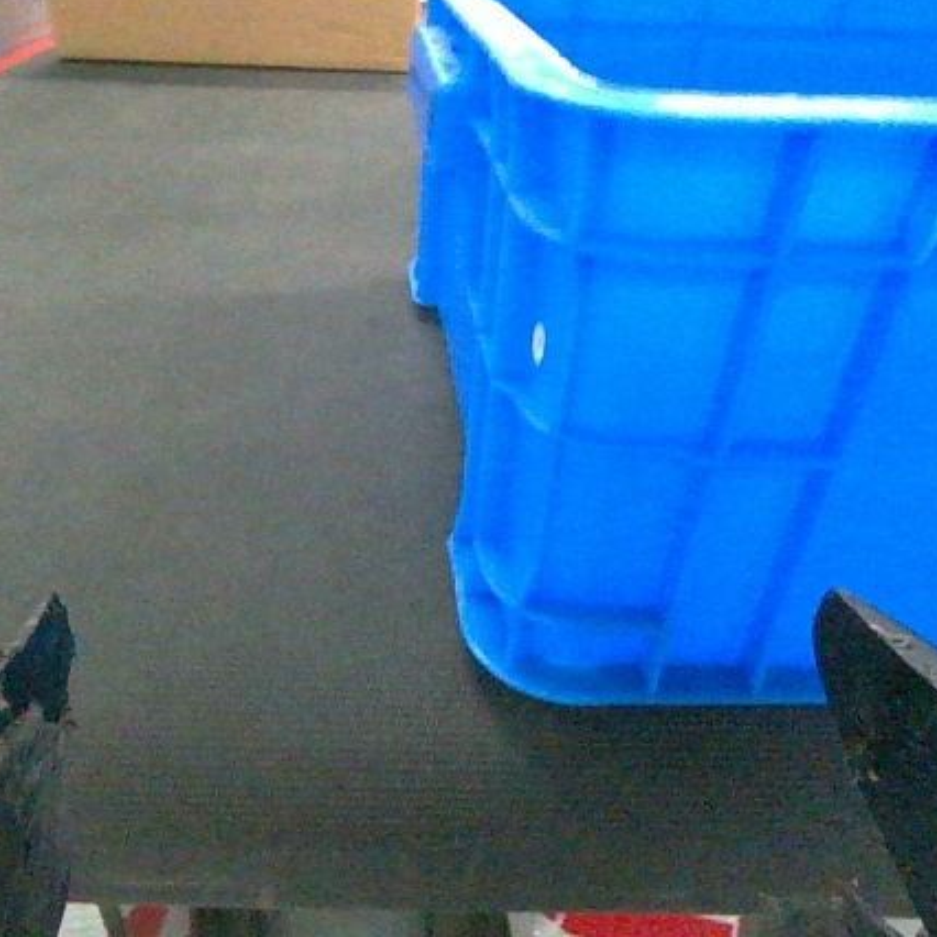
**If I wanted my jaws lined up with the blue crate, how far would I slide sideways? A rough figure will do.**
It's 7cm to the right.

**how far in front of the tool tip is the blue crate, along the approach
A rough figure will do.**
Estimated 10cm.

